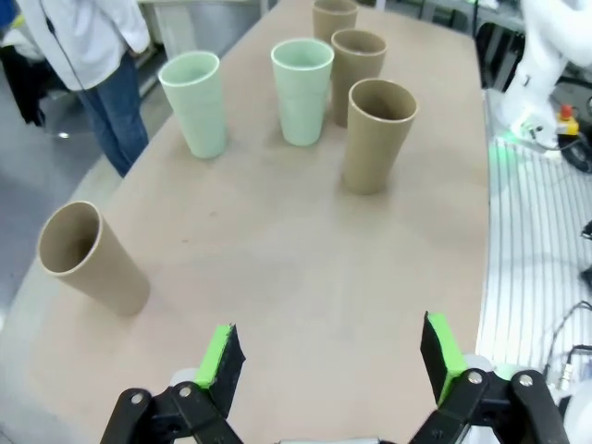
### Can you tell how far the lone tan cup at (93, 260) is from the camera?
~28.4cm

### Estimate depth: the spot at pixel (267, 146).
~55.8cm

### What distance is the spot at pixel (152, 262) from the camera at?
~44.8cm

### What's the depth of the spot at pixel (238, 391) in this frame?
~36.3cm

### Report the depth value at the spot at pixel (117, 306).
~37.1cm

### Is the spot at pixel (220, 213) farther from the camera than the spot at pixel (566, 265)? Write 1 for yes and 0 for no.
0

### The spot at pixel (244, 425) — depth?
~34.2cm

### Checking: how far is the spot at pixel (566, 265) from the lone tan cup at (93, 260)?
~87.6cm

